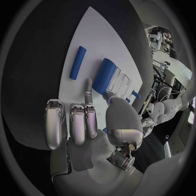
**Where along the depth axis is the thin blue rod seen at (77, 62), counting from the camera? Tell me briefly.**
Approximately 8.5 centimeters.

**Need the thin blue rod seen at (77, 62)'s length. Tell me briefly.**
5.0 centimeters.

